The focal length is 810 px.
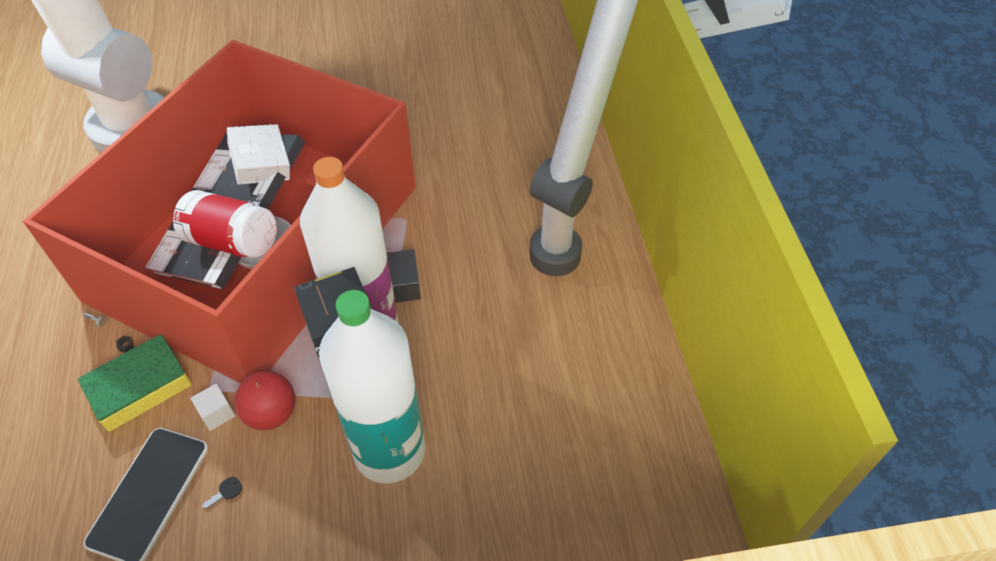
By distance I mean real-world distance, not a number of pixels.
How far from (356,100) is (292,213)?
0.200 m

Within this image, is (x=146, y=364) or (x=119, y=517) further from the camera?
(x=146, y=364)

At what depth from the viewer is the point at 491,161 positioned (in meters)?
1.279

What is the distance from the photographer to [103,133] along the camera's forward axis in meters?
1.267

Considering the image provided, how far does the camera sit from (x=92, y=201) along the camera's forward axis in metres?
1.059

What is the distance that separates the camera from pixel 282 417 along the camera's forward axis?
969 mm

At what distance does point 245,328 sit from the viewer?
95.9cm

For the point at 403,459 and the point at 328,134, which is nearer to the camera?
the point at 403,459

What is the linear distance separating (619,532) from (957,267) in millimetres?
1793

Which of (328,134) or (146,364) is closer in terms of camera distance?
(146,364)

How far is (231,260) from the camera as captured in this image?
3.455 ft

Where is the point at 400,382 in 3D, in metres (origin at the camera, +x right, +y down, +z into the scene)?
(-0.097, 0.102, 0.803)

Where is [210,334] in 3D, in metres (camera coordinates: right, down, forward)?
(-0.340, 0.064, 0.953)

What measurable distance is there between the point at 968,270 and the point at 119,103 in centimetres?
216.7

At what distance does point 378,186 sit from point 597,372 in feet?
1.308

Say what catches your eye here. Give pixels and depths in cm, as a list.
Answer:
- bolt (98,320): 108.3 cm
- jar (225,224): 100.1 cm

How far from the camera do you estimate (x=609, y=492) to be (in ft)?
3.126

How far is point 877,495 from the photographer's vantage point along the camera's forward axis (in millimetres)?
1864
